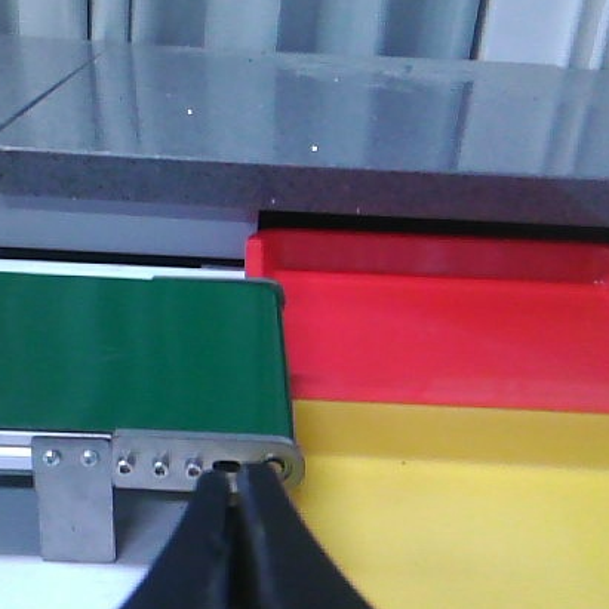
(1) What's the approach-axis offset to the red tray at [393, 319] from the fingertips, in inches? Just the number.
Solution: 16.4
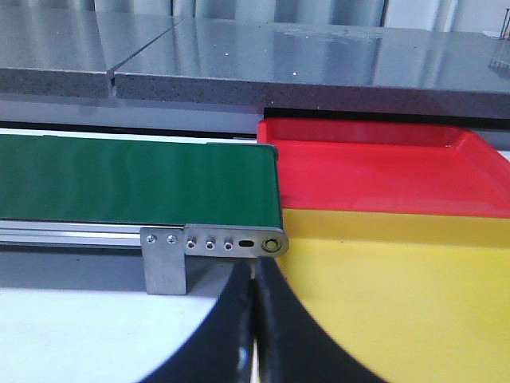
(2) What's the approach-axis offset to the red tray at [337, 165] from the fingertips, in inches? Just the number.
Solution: 16.6
